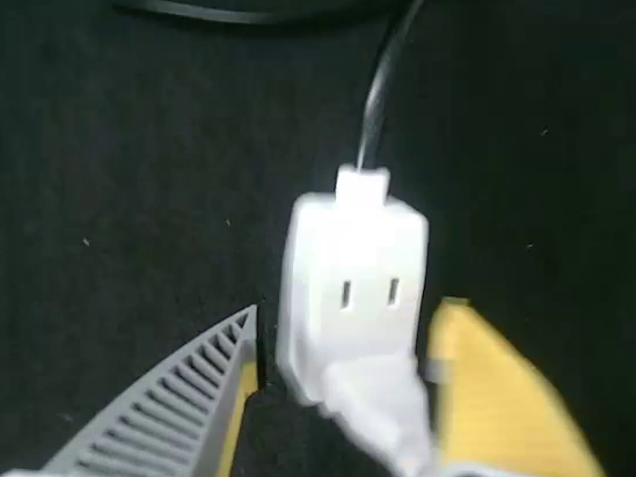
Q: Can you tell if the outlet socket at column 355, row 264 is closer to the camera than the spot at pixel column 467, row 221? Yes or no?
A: Yes
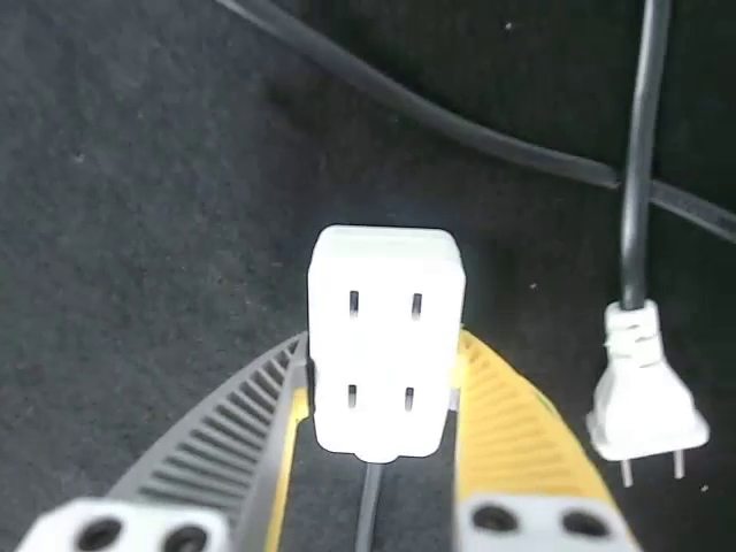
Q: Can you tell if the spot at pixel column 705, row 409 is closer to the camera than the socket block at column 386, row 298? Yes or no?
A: No
